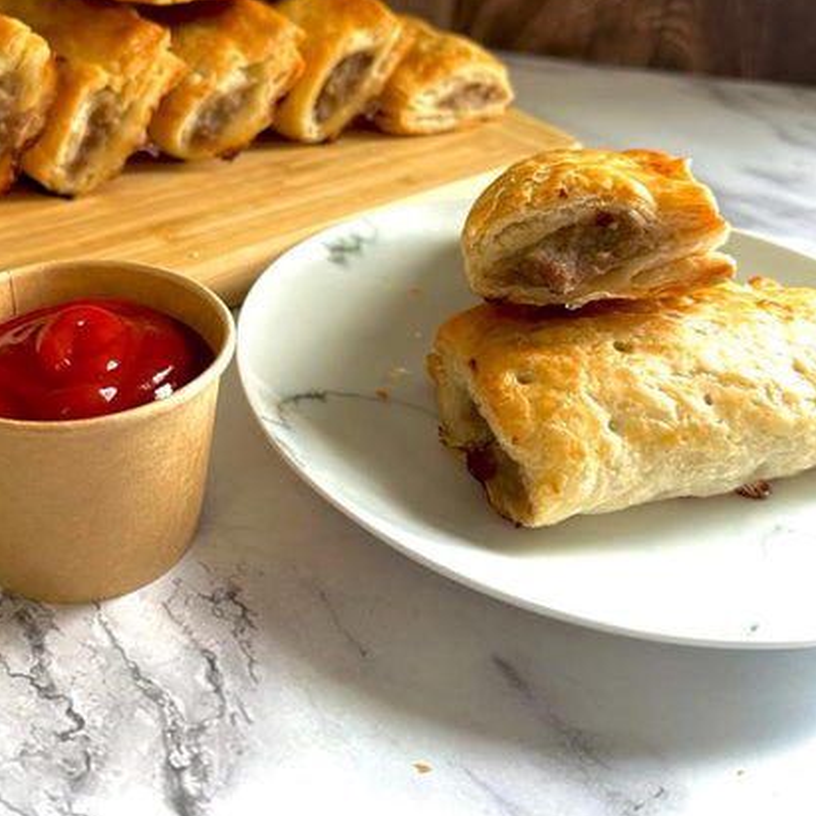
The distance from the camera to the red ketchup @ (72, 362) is 40.0 centimetres.
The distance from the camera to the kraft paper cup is 39.1 centimetres.
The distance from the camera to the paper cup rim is 38.5 centimetres.
